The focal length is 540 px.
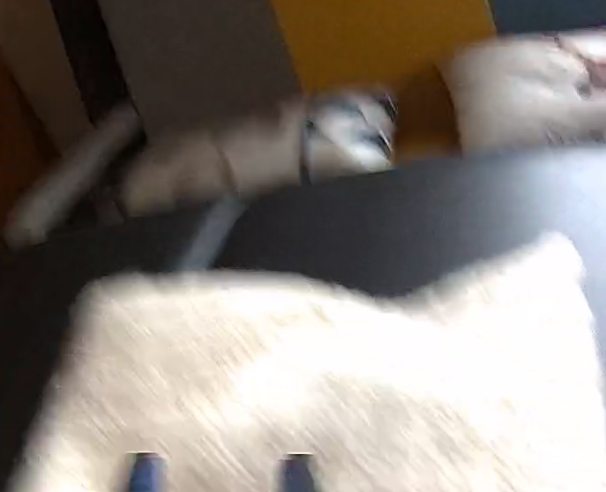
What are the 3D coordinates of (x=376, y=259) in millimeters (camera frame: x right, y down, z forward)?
(59, 10, 435)

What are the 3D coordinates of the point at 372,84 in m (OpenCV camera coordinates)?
(0.137, -0.306, 0.994)

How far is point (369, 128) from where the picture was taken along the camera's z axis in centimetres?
84.7

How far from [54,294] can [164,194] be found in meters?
0.366

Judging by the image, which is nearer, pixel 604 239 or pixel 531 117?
pixel 604 239

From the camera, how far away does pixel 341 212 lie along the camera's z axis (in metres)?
0.503

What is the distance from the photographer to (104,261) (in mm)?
583

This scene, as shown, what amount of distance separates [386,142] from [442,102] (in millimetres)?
202

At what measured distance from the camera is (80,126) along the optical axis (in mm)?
1563

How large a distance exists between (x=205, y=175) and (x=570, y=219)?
0.616 metres

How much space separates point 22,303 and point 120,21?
779 millimetres

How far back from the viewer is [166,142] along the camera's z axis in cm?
99.7

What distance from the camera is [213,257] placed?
51.2 centimetres

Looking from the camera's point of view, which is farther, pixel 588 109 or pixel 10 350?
pixel 588 109

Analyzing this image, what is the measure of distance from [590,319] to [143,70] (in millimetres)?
1072

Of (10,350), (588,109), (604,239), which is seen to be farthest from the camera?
(588,109)

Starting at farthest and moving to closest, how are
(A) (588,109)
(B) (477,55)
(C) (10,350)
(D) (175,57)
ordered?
1. (D) (175,57)
2. (B) (477,55)
3. (A) (588,109)
4. (C) (10,350)

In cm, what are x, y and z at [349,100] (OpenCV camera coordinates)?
(8.4, -24.9, 90.6)

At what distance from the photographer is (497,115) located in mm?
749

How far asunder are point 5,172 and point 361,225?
1.322 m

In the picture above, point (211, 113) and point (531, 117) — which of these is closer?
point (531, 117)

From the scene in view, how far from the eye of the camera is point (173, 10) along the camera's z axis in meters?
1.045

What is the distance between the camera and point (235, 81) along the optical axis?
1.080m
